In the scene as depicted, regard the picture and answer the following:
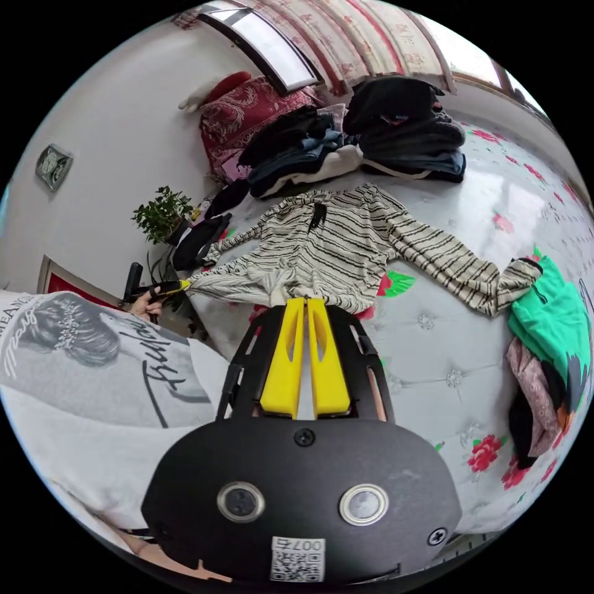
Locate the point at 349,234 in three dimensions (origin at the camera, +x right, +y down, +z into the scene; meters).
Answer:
(0.124, -0.168, 0.396)

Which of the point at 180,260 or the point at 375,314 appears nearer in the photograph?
the point at 375,314

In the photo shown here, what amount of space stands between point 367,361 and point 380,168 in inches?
24.63

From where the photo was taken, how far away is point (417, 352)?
246 millimetres

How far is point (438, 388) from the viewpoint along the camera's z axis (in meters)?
0.207

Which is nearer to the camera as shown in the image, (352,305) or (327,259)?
(352,305)

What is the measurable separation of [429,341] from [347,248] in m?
0.264

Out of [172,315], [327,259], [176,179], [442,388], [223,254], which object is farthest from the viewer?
[172,315]

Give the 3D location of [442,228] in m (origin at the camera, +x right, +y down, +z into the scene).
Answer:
(0.332, -0.172, 0.296)

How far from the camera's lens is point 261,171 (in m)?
0.569

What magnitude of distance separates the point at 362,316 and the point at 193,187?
1566 mm

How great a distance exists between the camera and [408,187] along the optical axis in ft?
1.250

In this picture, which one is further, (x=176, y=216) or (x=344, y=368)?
(x=176, y=216)

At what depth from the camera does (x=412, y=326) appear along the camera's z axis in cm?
26.6

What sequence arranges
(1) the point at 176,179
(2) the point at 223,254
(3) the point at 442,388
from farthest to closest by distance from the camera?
(1) the point at 176,179 > (2) the point at 223,254 > (3) the point at 442,388

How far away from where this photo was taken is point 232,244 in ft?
2.116

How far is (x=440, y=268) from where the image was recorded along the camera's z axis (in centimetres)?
26.6

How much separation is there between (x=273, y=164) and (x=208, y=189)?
101.6 cm

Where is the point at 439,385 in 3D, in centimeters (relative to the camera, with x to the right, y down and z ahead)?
(22.8, 13.2, 20.8)

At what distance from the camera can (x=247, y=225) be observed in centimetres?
67.2

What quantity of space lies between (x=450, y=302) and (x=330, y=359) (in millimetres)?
312

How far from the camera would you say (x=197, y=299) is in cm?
63.4
